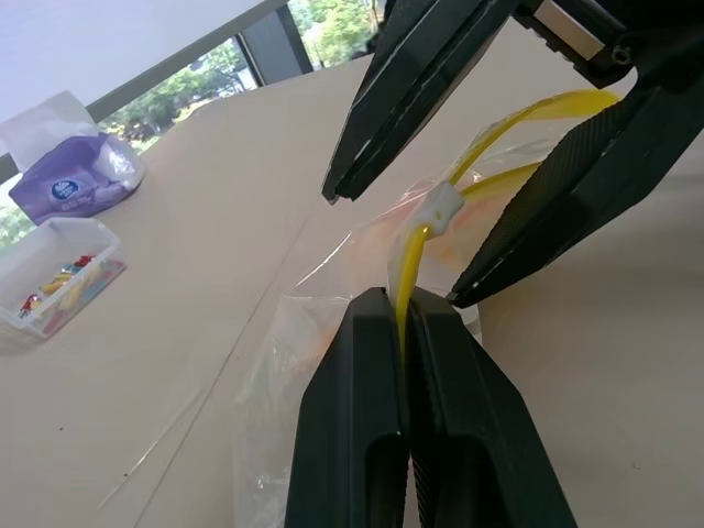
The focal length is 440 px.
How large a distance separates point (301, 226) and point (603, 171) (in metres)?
0.249

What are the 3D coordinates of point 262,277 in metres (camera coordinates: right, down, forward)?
(-0.060, 0.006, 0.286)

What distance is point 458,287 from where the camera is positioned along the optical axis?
104 mm

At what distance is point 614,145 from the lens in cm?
8.5

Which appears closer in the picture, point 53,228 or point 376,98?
point 376,98

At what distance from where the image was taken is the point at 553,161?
0.327 feet

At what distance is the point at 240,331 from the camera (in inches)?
9.98

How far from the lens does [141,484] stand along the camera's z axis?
0.200m

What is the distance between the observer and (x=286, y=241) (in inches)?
12.23

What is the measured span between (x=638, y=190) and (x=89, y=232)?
409 millimetres

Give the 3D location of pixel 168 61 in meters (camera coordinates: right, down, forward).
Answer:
(-0.351, -0.394, 0.815)

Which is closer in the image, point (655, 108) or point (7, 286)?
point (655, 108)

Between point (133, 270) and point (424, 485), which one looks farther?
point (133, 270)

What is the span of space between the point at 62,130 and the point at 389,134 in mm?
546

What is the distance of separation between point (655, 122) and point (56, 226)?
0.453m

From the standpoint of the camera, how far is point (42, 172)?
464 millimetres

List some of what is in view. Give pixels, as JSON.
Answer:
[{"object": "clear plastic bag", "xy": [314, 331]}]

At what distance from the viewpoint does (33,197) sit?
46.9 cm
